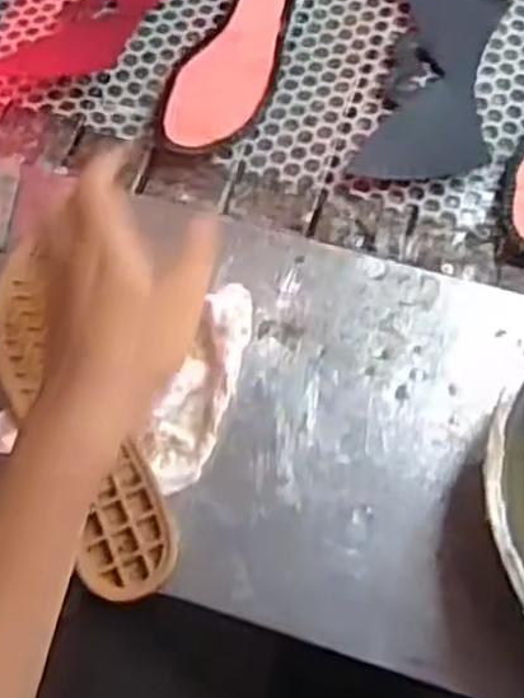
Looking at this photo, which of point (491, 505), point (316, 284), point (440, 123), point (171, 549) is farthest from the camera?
point (440, 123)

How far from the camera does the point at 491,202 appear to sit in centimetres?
59.8

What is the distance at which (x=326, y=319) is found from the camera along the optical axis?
0.546 meters

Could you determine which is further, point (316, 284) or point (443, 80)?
point (443, 80)

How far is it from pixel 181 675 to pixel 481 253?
357 millimetres

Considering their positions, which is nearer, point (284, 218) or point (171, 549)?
point (171, 549)

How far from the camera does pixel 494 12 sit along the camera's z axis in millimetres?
652

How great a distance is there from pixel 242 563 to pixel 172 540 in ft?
0.135

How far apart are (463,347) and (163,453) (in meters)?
0.196

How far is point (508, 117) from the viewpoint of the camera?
62.0 centimetres

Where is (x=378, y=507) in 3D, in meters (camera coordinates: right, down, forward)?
(0.067, 0.089, 0.505)

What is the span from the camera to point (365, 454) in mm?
515

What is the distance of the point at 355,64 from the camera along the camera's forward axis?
2.106ft

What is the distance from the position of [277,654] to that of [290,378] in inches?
8.66

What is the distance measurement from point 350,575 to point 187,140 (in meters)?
0.324

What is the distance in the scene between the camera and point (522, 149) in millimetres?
611

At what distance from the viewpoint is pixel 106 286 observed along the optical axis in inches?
15.20

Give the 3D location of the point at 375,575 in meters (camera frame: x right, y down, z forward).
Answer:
(0.063, 0.123, 0.494)

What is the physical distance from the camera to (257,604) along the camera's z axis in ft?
1.587

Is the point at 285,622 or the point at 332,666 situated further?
the point at 332,666

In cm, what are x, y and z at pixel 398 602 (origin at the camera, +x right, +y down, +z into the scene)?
(7.5, 13.6, 48.8)

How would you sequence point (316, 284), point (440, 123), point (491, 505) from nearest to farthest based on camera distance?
point (491, 505) → point (316, 284) → point (440, 123)

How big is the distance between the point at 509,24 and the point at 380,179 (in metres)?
0.182
